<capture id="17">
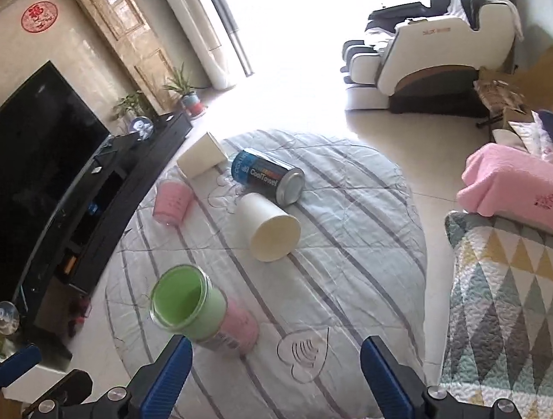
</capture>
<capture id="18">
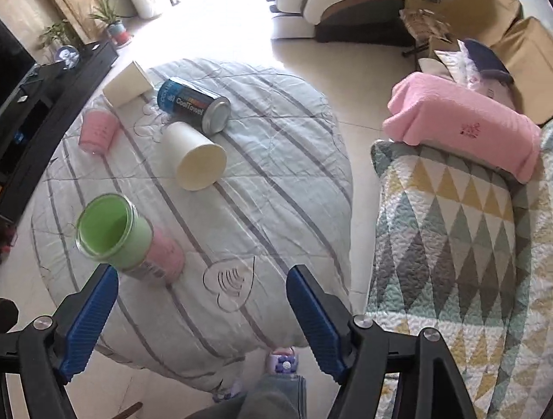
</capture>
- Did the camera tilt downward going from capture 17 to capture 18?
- yes
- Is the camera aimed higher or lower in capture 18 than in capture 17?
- lower
